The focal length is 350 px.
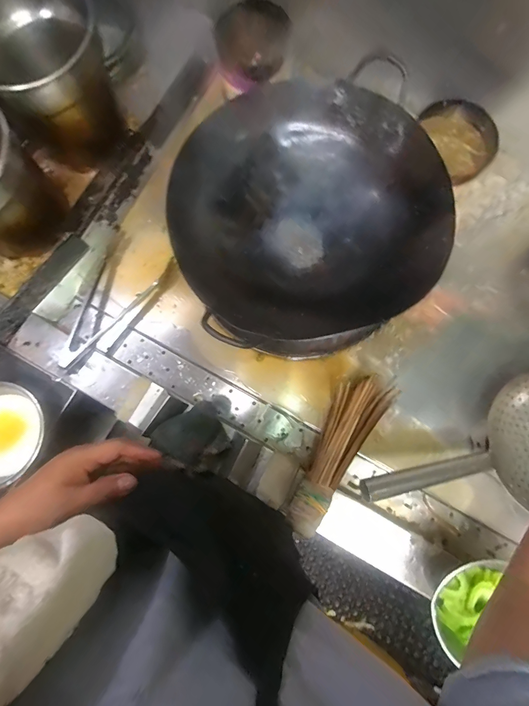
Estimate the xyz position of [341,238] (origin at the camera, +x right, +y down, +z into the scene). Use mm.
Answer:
(139, -206, 627)

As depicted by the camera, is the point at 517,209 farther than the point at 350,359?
Yes

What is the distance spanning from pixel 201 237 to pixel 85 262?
0.309 meters

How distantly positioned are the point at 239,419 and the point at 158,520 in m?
0.217

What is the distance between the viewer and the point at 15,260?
28.54 inches

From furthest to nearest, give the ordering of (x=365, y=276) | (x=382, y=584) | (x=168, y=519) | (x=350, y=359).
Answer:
(x=382, y=584), (x=350, y=359), (x=365, y=276), (x=168, y=519)

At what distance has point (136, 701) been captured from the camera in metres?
0.169

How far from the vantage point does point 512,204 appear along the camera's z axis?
2.424ft

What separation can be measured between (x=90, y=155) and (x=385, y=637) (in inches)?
69.50

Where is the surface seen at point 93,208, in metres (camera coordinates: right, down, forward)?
(-0.357, -0.301, 0.726)

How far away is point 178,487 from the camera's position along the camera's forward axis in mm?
565

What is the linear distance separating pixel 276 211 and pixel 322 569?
131.3cm

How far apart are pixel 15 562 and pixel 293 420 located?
49.8 cm

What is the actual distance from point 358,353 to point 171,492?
0.417 metres

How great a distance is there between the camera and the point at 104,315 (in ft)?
2.316

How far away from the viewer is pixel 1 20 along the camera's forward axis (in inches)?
24.88

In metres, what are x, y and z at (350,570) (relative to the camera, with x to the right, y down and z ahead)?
(0.326, 0.827, 1.321)

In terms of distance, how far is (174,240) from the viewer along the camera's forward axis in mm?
532

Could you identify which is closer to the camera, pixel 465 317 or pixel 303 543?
pixel 465 317

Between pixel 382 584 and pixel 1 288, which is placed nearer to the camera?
pixel 1 288

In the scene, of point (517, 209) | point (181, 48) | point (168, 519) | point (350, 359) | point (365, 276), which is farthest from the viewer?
point (181, 48)

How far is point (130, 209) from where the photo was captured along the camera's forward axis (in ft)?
2.462

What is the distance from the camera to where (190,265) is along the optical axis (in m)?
0.544
